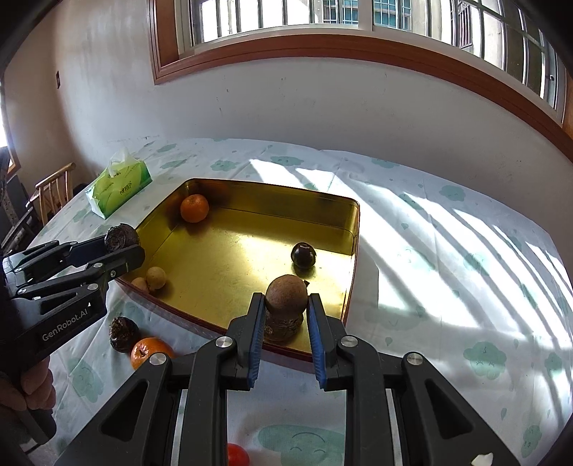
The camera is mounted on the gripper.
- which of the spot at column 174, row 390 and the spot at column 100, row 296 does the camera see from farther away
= spot at column 100, row 296
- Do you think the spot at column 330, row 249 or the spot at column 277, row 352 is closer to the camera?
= spot at column 277, row 352
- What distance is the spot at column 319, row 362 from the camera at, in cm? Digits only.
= 7.3
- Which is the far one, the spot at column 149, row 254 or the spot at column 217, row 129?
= spot at column 217, row 129
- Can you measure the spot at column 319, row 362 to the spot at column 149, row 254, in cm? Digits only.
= 25.6
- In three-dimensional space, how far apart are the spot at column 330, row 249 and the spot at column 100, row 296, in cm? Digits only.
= 22.6
